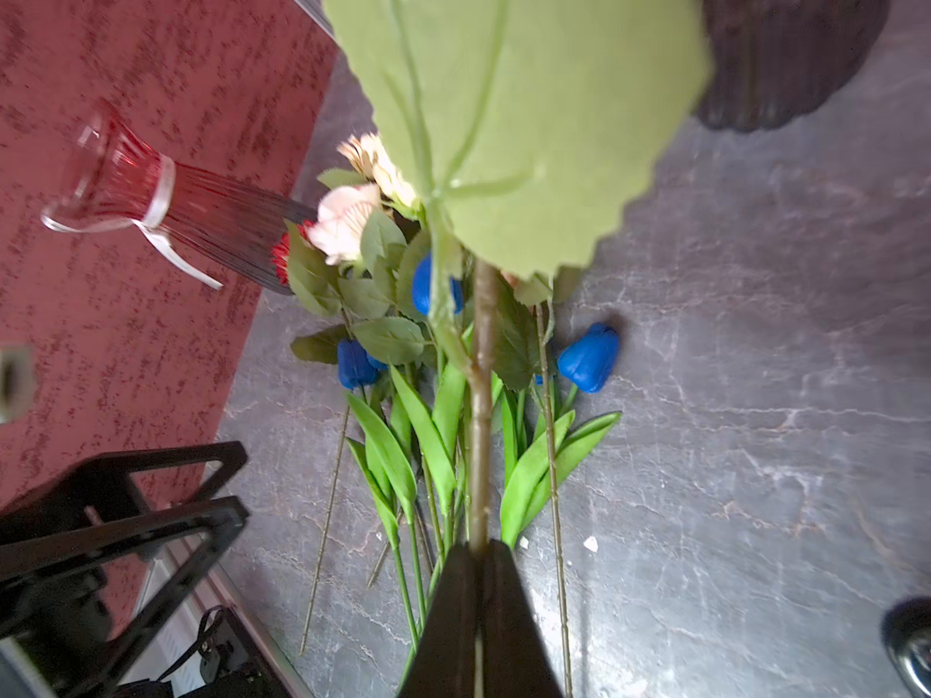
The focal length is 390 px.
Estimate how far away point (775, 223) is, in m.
0.235
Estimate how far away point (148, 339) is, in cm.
51.7
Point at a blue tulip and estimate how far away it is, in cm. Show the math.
Position in the image: (585, 364)
Opposite edges: (573, 381), (613, 330)
Size in the image = √((613 − 573)² + (381 − 330)²) = 65 px
True size ≈ 4.1 cm
Distance from the camera = focal length × true size / size in the image = 390 × 4.1 / 65 = 24.6 cm
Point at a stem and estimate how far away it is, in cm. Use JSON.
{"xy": [546, 405], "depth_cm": 25.6}
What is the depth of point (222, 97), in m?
0.524
